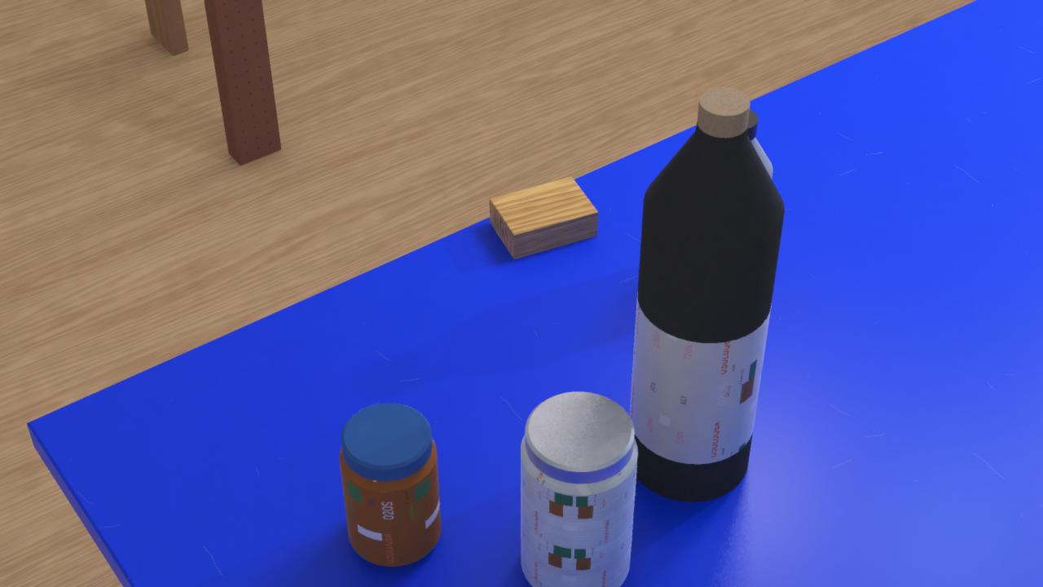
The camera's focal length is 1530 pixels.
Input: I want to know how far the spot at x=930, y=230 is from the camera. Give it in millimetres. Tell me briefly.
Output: Around 1303 millimeters.
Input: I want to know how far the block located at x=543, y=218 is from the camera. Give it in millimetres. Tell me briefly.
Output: Around 1274 millimeters.
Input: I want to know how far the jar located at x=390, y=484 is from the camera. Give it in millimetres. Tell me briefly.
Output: Around 980 millimeters.
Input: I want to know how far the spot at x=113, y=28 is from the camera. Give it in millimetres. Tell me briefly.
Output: Around 2769 millimeters.
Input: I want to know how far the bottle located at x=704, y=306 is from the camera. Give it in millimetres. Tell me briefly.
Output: Around 956 millimeters.
